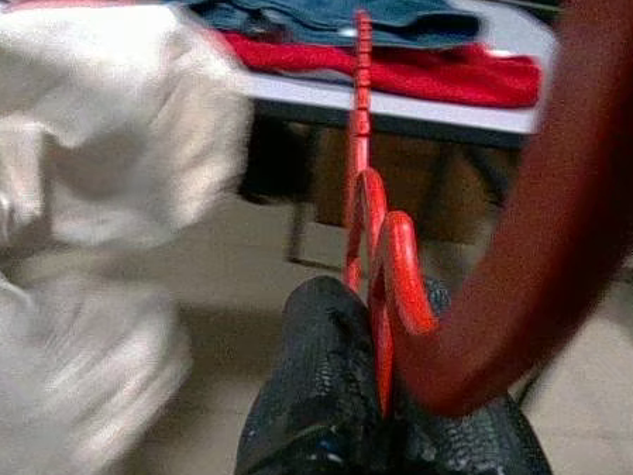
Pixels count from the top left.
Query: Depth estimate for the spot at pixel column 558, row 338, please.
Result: about 4.6 centimeters
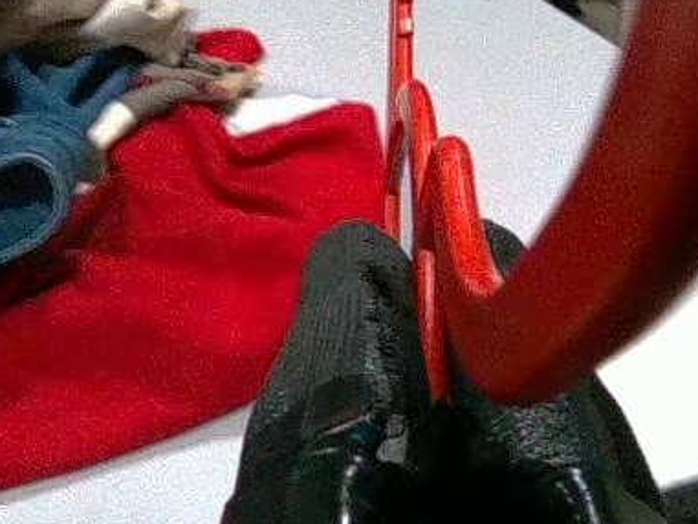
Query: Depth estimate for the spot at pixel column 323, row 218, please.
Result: about 26.1 centimeters
